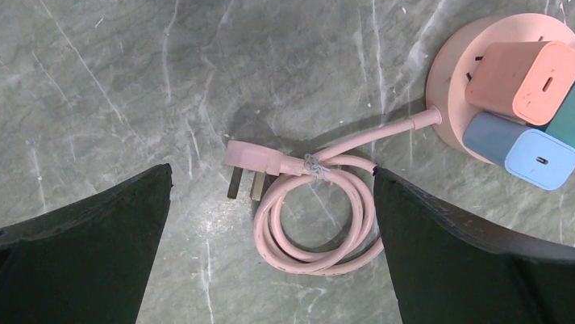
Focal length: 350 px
**Would a ruler show the blue charger block near (534,156) as wider than 6 centimeters?**
no

**How far are the blue charger block near (534,156) and the round pink socket hub near (520,28) from each other?**
approximately 8.3 centimeters

**Depth to the blue charger block near (534,156), please.**
approximately 19.0 centimeters

